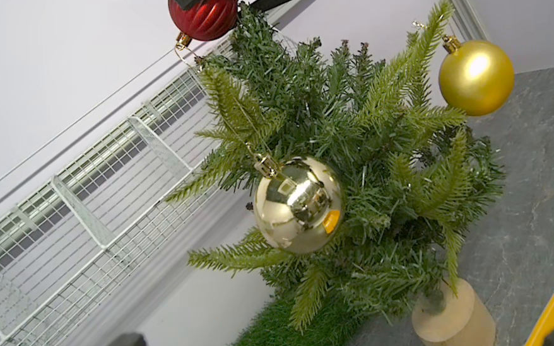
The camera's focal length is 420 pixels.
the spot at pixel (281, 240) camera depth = 10.5 inches.
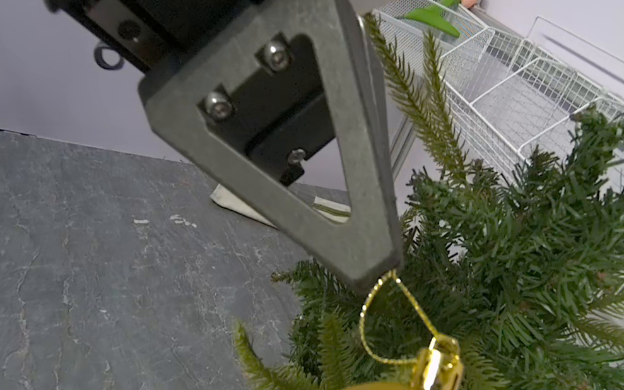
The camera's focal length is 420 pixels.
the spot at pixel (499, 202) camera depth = 10.1 inches.
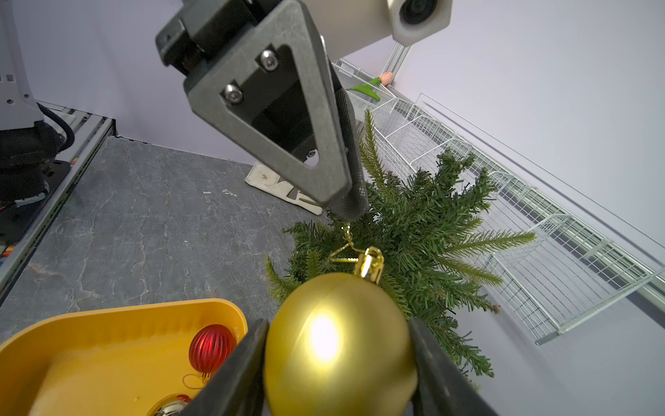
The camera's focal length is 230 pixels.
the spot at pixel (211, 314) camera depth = 14.3 inches.
